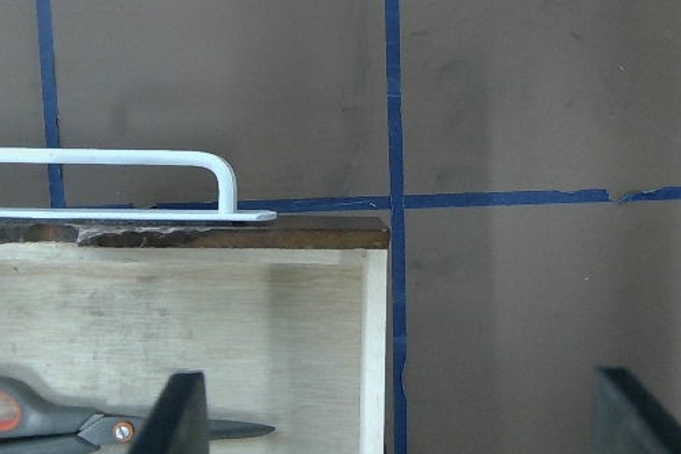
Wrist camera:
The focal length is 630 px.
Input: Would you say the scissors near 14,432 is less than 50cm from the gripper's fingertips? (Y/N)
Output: Y
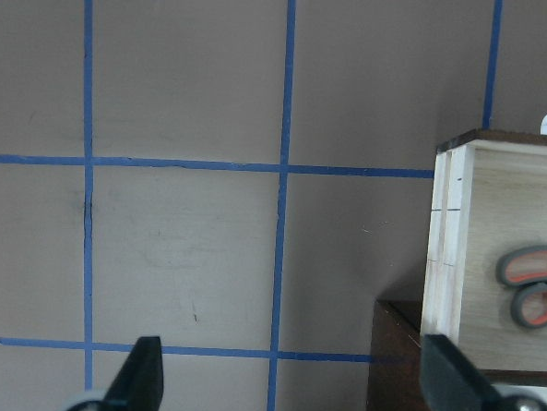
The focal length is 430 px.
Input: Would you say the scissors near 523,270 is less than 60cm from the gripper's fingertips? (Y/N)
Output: Y
